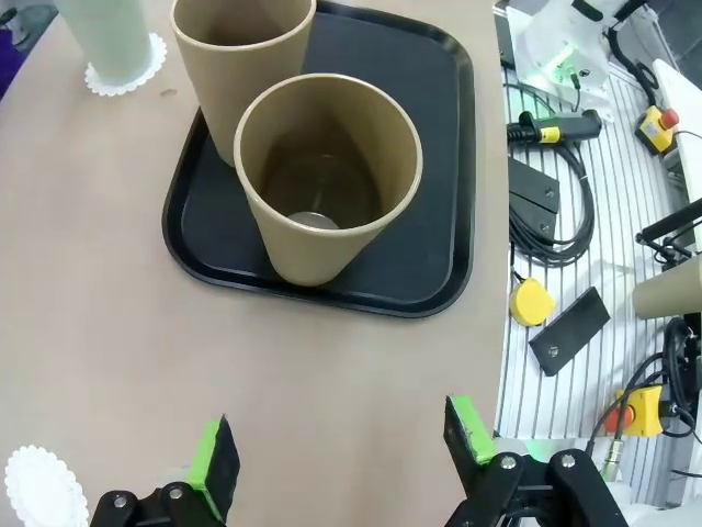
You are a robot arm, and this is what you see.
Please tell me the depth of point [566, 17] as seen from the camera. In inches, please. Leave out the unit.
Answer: 18.4
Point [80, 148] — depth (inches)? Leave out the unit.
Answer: 11.5
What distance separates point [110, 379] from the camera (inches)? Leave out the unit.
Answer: 10.1
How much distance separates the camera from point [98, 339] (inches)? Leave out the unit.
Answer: 10.3
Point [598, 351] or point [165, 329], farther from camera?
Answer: point [598, 351]
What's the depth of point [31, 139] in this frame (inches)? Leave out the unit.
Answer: 11.2
